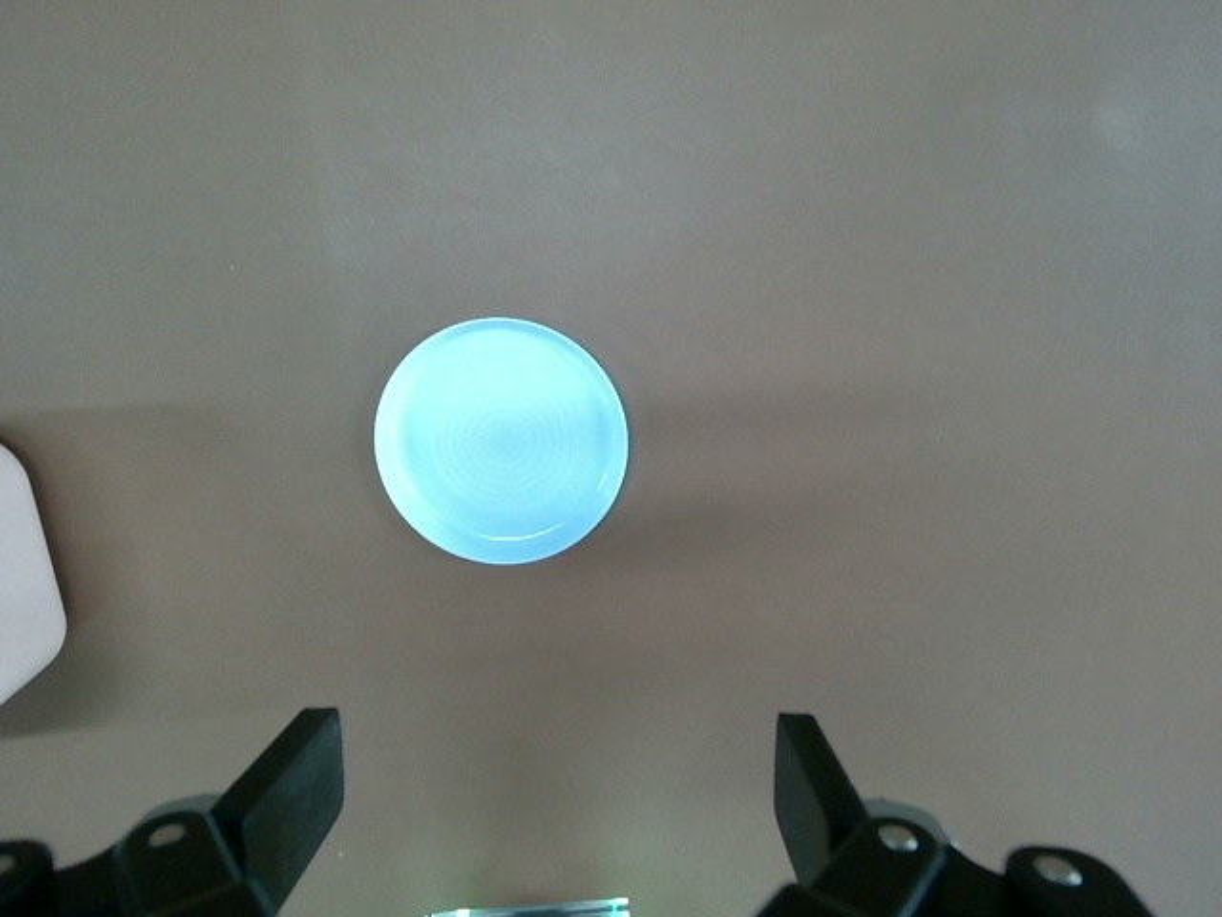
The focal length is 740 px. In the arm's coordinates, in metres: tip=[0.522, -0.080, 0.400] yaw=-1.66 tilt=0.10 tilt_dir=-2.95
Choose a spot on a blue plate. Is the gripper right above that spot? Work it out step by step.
Blue plate: at (499, 428)
Going straight down, the gripper lands at: (580, 430)
Offset right in the picture ≈ -0.060 m
Offset up in the picture ≈ 0.002 m
Picture right, in the arm's axes = (cos(yaw), sin(yaw)) = (cos(-1.66), sin(-1.66)) = (-0.089, -0.996)
Picture up, in the arm's axes = (-sin(yaw), cos(yaw)) = (0.996, -0.089)
Move = offset right × picture right + offset up × picture up = -0.060 × (-0.089, -0.996) + 0.002 × (0.996, -0.089) = (0.007, 0.060) m
New position = tip + move = (0.522, -0.080) + (0.007, 0.060) = (0.529, -0.020) m
Length of the move = √(0.007² + 0.060²) = 0.060 m
Lined up (within 0.02 m)? 0.060 ≥ 0.02, so no
